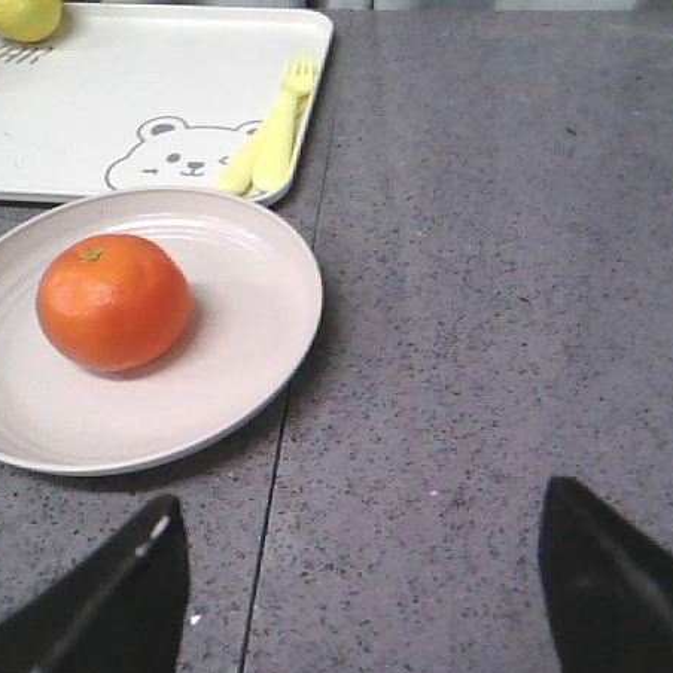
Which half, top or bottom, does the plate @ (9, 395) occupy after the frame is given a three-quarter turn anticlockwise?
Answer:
Top
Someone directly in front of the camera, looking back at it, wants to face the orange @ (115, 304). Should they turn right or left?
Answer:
Right
